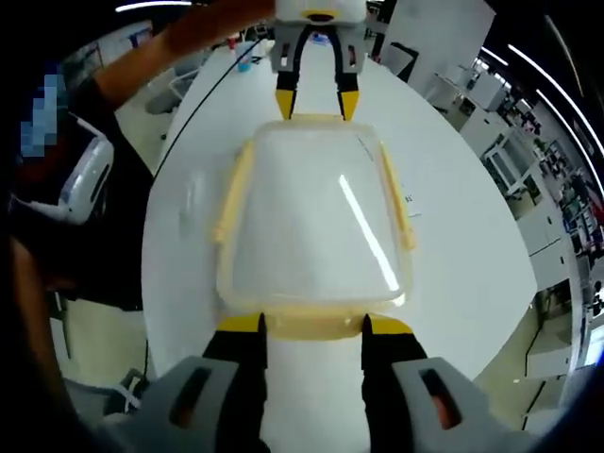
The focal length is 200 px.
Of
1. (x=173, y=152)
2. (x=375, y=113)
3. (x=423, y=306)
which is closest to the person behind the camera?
(x=423, y=306)

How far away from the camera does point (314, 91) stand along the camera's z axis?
2.033 feet

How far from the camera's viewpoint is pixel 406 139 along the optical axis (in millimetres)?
544

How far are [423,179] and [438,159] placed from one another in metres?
0.156

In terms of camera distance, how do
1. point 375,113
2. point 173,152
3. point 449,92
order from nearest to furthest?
point 173,152 → point 375,113 → point 449,92

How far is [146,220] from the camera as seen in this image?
32.8 centimetres

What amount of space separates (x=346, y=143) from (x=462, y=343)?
1.516 ft

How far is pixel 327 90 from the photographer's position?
63.7 cm

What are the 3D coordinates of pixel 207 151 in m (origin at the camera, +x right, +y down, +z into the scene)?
(-0.266, -0.198, 0.427)

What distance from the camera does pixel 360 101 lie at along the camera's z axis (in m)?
0.622

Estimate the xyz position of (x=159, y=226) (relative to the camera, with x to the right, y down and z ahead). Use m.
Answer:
(-0.320, -0.007, 0.326)

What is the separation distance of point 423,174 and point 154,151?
2153 mm

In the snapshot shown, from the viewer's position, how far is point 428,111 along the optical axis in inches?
27.78

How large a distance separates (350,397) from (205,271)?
1.087ft

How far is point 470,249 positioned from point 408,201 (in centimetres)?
22.0

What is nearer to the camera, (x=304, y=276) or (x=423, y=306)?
(x=304, y=276)

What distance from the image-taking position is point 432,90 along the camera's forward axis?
186.3cm

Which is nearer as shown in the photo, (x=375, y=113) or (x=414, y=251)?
(x=414, y=251)

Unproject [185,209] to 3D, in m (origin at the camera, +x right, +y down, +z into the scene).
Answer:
(-0.263, -0.042, 0.352)

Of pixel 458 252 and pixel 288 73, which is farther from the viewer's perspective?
pixel 458 252

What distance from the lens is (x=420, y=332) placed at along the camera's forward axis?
29.7 centimetres

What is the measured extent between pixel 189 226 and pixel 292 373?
324 millimetres

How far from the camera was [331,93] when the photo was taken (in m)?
0.623
